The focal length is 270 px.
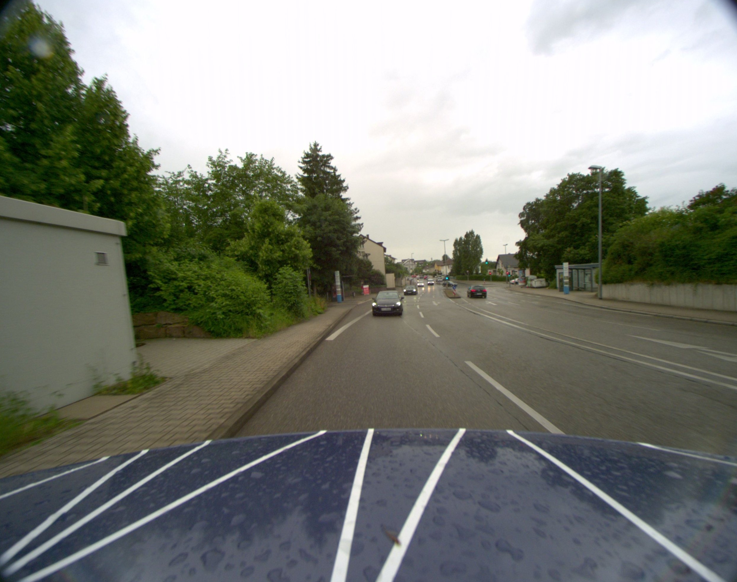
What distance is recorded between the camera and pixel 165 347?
7658 mm

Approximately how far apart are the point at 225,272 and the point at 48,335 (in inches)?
324

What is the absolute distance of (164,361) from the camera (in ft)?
20.9

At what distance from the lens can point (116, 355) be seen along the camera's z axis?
4.55m

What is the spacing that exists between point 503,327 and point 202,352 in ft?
34.2

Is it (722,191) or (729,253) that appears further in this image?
(722,191)

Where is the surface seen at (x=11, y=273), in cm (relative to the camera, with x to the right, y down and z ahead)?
(-434, -21, 334)

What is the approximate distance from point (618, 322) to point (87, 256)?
17.1 metres

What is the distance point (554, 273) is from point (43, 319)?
5219 centimetres

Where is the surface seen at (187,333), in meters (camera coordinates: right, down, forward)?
(-5.53, 1.29, 8.31)

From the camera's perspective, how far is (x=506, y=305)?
20.6 metres

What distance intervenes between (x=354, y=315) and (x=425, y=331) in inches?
293

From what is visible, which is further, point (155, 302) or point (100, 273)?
point (155, 302)

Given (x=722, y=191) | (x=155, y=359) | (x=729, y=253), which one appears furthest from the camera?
(x=722, y=191)

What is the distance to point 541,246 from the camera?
41530 millimetres

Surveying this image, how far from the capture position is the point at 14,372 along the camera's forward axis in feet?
10.8

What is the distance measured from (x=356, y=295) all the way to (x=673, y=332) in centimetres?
3066

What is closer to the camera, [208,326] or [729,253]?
[208,326]

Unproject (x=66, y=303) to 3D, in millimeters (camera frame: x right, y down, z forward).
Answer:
(-4291, 178, 3882)

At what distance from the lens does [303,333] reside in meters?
10.1

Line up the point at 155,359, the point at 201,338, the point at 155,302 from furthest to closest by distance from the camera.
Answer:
the point at 155,302 → the point at 201,338 → the point at 155,359

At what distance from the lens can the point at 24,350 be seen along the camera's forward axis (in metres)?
3.39

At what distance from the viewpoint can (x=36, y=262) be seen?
3585 millimetres
